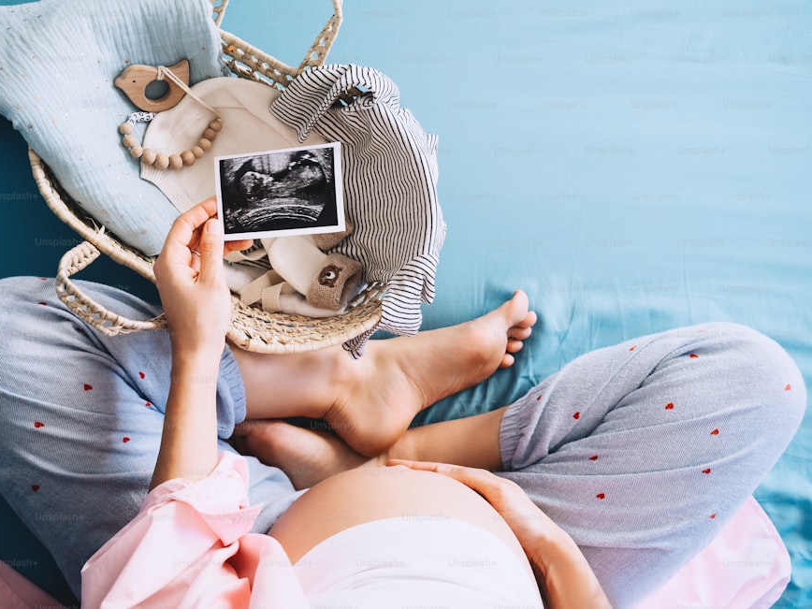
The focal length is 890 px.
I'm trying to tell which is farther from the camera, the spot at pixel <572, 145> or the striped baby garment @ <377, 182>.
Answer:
The spot at pixel <572, 145>
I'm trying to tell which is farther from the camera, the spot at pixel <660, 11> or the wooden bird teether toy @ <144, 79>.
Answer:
The spot at pixel <660, 11>
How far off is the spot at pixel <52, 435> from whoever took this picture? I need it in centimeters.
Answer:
83 cm
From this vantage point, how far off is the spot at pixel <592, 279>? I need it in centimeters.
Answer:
108 cm
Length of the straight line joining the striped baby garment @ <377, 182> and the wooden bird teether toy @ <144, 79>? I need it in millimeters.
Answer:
276 mm
